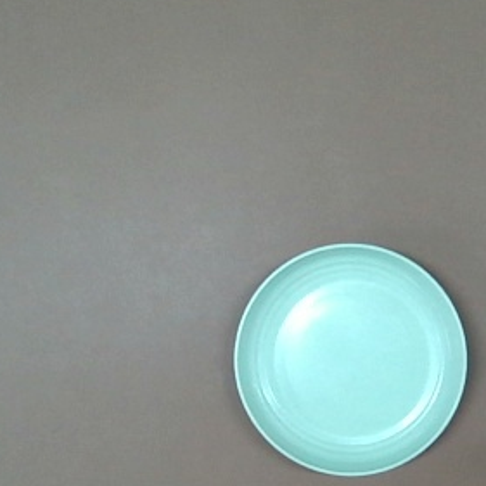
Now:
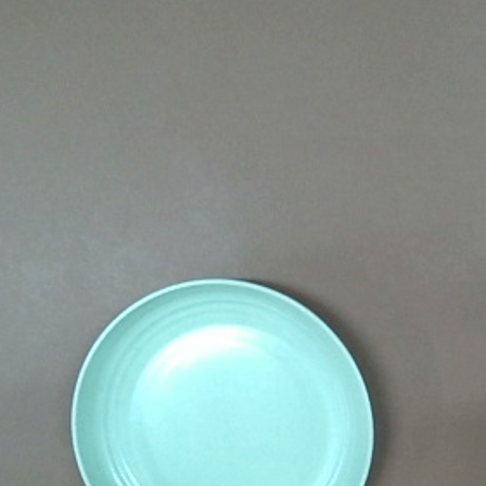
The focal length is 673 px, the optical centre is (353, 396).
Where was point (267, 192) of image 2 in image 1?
[395, 182]
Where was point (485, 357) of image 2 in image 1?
out of view
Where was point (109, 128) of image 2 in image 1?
[280, 127]
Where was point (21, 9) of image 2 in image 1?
[222, 35]
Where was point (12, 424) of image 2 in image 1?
[180, 349]
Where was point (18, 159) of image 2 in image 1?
[207, 146]
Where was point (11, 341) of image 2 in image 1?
[186, 284]
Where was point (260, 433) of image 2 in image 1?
[374, 366]
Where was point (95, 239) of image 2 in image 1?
[261, 210]
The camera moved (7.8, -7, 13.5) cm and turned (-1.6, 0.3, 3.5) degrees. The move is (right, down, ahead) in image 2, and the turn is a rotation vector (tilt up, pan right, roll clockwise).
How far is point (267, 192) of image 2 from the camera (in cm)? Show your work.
Same point in image 1: (395, 182)
Lens distortion: small
With the camera's turn undone = (395, 182) rotated by (1.6, -0.3, -3.5) degrees = (378, 159)
Parallax in x = 378 − 267 = 111 px
Pixels from centre = 378 − 353 = 25 px
Depth = (focal length × move right − pixels from centre × move ahead) ÷ parallax = (673 × 7.8 − 25 × 13.5) ÷ 111 = (5249.4 − 337.5) ÷ 111 = 4911.9 ÷ 111 = 44.3 cm
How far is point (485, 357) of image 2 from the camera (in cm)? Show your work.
Same point in image 1: out of view, so can't triangulate
Estimated depth ≈ 45.1 cm
